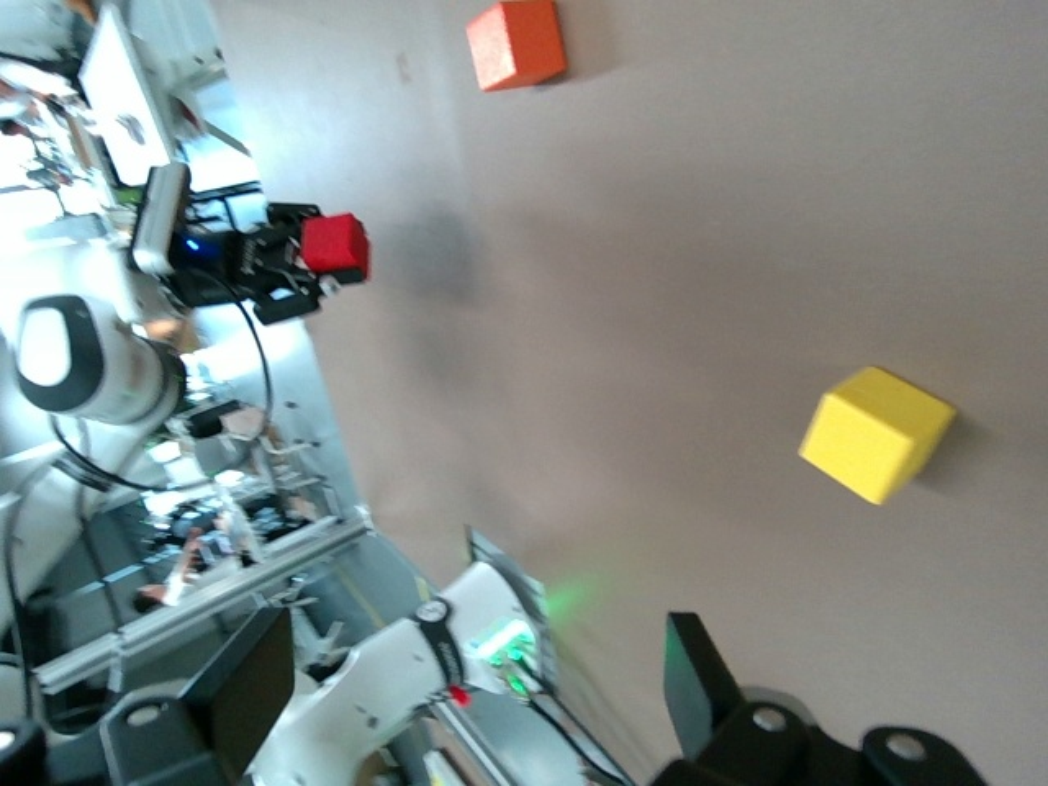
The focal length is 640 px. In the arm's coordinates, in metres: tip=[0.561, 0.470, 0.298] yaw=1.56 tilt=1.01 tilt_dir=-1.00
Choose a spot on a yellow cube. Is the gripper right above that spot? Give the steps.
Yellow cube: at (875, 433)
Where the gripper would land: (975, 307)
Error right in the image: about -0.005 m
Error up in the image: about -0.056 m
Image right, in the arm's axes = (cos(yaw), sin(yaw)) = (cos(1.56), sin(1.56)) = (0.011, 1.000)
Image up, in the arm's axes = (-sin(yaw), cos(yaw)) = (-1.000, 0.011)
Move = error right * image right + error up * image up = -0.005 * (0.011, 1.000) + (-0.056) * (-1.000, 0.011) = (0.056, -0.006) m
Target = tip + move = (0.561, 0.470) + (0.056, -0.006) = (0.617, 0.464) m
Length of the move = sqrt(0.056^2 + (-0.006)^2) = 0.056 m
Lined up (within 0.02 m)? 0.056 >= 0.02, so no
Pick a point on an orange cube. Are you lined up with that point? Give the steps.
Orange cube: at (514, 40)
Where the gripper would land: (975, 307)
Error right in the image: about -0.326 m
Error up in the image: about 0.097 m
Image right, in the arm's axes = (cos(yaw), sin(yaw)) = (cos(1.56), sin(1.56)) = (0.011, 1.000)
Image up, in the arm's axes = (-sin(yaw), cos(yaw)) = (-1.000, 0.011)
Move = error right * image right + error up * image up = -0.326 * (0.011, 1.000) + 0.097 * (-1.000, 0.011) = (-0.101, -0.325) m
Target = tip + move = (0.561, 0.470) + (-0.101, -0.325) = (0.460, 0.145) m
Length of the move = sqrt((-0.101)^2 + (-0.325)^2) = 0.340 m
Lined up (within 0.02 m)? 0.340 >= 0.02, so no
